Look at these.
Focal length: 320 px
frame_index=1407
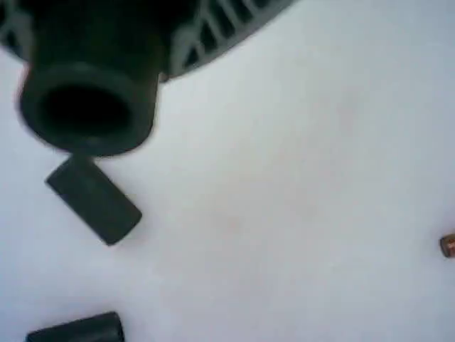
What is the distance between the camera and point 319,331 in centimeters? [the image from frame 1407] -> 26 cm
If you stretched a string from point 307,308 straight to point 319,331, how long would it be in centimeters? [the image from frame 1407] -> 2 cm
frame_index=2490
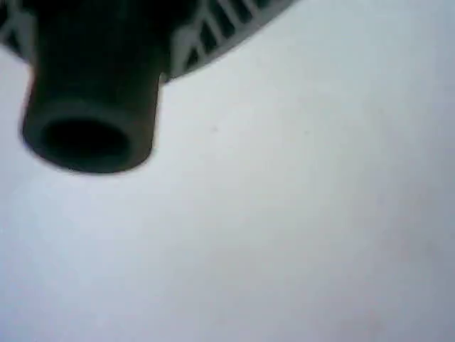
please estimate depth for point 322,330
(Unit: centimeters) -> 24 cm
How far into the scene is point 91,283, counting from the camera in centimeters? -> 26 cm
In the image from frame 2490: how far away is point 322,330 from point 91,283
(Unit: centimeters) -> 18 cm
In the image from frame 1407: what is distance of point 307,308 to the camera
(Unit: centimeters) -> 27 cm
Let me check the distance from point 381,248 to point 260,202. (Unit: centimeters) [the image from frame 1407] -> 11 cm
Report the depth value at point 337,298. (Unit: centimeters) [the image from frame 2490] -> 23 cm
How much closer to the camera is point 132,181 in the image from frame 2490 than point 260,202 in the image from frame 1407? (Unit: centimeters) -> 5 cm
